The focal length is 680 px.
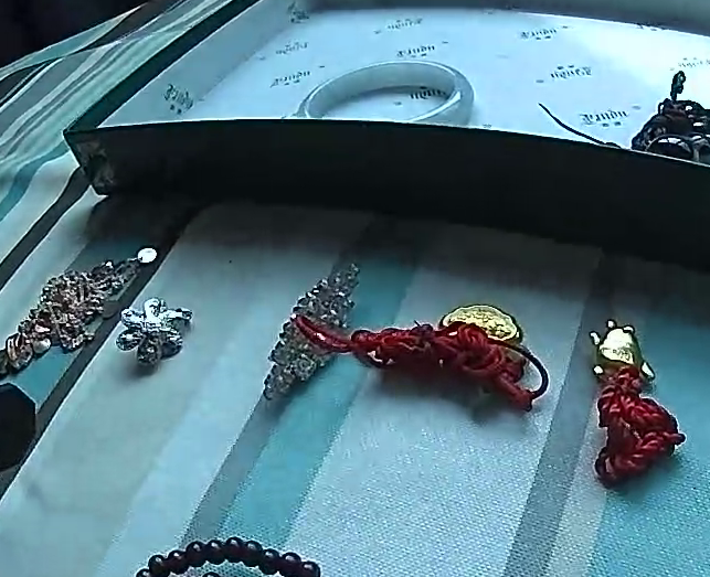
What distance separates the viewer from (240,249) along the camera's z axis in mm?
227

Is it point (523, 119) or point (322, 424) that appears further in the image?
point (523, 119)

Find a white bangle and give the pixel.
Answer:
[387,92]

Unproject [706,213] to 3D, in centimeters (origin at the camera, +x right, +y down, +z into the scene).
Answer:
(9.0, -2.4, 16.2)

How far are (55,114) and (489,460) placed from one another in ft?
1.19

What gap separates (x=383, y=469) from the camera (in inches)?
5.99

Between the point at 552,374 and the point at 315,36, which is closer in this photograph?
the point at 552,374

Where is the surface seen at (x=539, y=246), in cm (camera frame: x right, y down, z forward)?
(5.3, -1.4, 19.5)

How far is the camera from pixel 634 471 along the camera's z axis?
13.3cm

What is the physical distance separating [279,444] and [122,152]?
149 mm

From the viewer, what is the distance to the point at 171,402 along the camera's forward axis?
184 millimetres

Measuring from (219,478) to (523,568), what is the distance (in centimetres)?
7.8

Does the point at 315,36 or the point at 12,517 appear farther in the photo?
the point at 315,36

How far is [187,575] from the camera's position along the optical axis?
142 millimetres

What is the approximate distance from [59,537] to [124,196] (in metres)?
0.16

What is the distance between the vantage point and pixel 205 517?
0.15 meters

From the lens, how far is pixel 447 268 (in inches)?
7.72

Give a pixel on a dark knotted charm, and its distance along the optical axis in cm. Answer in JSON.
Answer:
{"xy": [678, 127], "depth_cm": 21.6}

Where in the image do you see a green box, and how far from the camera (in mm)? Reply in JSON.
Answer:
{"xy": [537, 203], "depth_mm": 189}

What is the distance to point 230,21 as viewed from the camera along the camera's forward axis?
340 millimetres
